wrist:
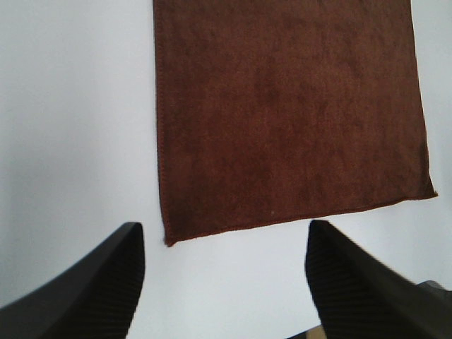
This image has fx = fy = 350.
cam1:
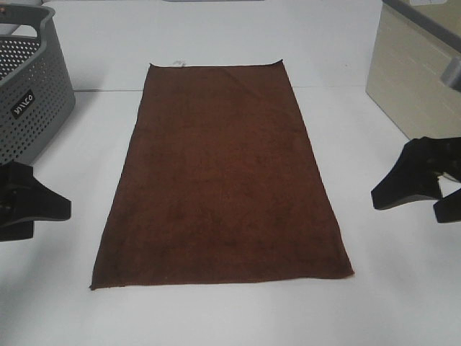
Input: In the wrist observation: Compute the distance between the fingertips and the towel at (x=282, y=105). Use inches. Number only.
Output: 7.9
